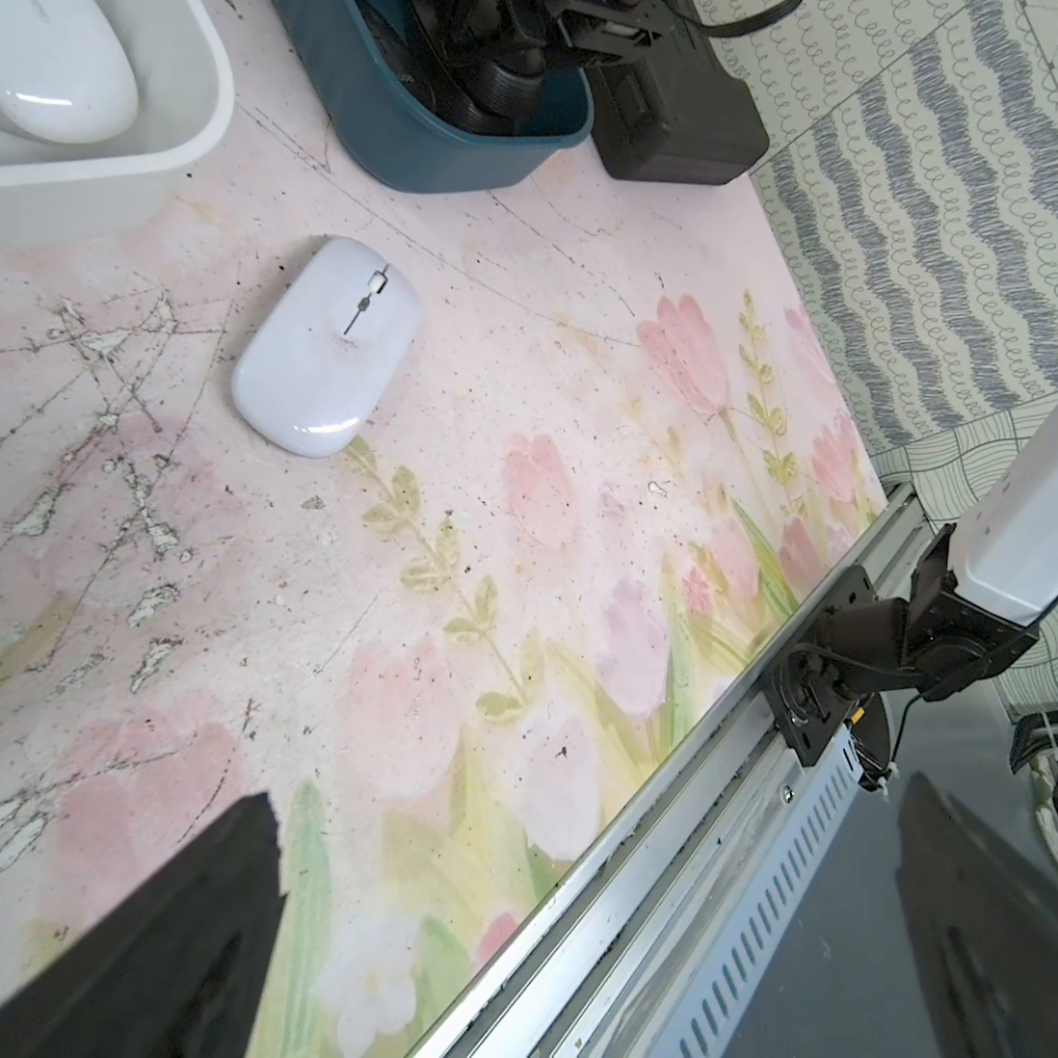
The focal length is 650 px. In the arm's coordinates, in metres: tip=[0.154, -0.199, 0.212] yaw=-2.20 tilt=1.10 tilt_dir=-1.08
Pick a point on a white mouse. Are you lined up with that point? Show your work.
White mouse: at (320, 361)
Spot straight below the gripper: (222, 819)
Offset right in the image ≈ -0.006 m (as if seen from straight overhead; perspective puts the point's pixel right of the landing spot)
Offset up in the image ≈ 0.166 m
Image right, in the arm's axes = (cos(yaw), sin(yaw)) = (cos(-2.20), sin(-2.20)) = (-0.589, -0.808)
Image up, in the arm's axes = (-sin(yaw), cos(yaw)) = (0.808, -0.589)
Move = offset right × image right + offset up × image up = -0.006 × (-0.589, -0.808) + 0.166 × (0.808, -0.589) = (0.138, -0.093) m
New position = tip + move = (0.154, -0.199) + (0.138, -0.093) = (0.292, -0.292) m
Length of the move = √(0.138² + (-0.093)²) = 0.166 m
Lined up (within 0.02 m)? 0.166 ≥ 0.02, so no
